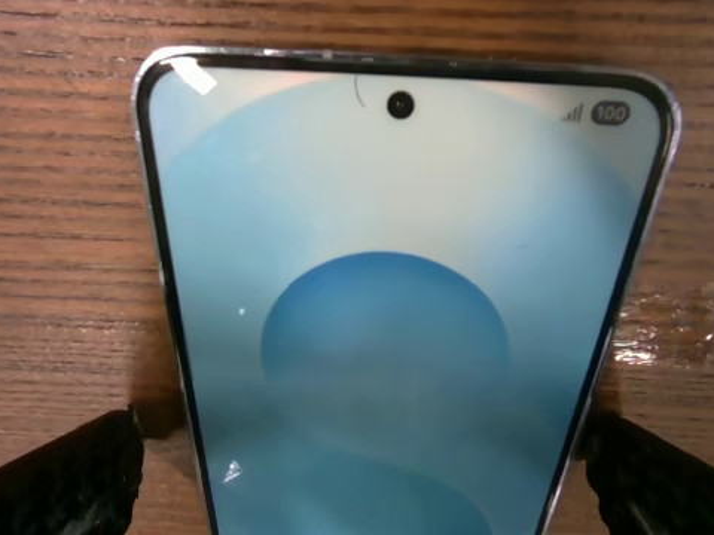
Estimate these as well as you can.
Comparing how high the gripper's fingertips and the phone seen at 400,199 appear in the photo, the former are lower.
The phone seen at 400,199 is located 5.2 cm from the end effector's fingertips.
